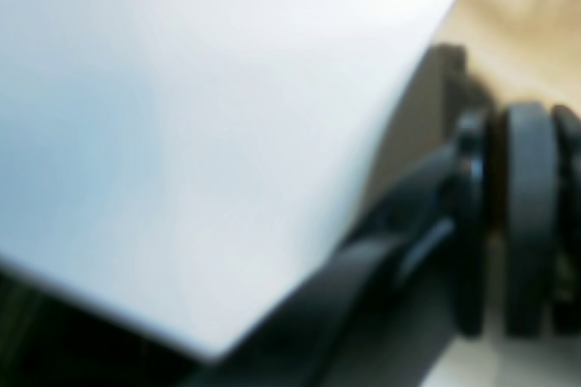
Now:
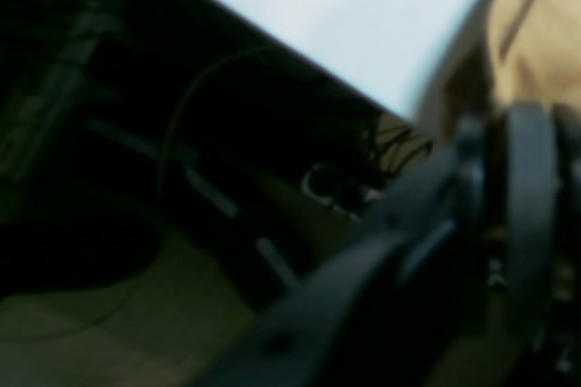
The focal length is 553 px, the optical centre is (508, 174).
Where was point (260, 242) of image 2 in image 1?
out of view
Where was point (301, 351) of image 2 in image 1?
on the gripper
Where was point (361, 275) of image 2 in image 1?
on the gripper
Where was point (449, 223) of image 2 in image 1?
on the gripper
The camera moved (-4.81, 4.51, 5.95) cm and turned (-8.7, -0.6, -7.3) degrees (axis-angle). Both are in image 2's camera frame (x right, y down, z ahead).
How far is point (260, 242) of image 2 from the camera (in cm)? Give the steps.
In image 1: out of view, so can't triangulate
Depth by eye ≈ 84.1 cm
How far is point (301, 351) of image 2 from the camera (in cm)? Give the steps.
In image 1: it moves with the camera, so can't triangulate
Depth by eye ≈ 6.2 cm
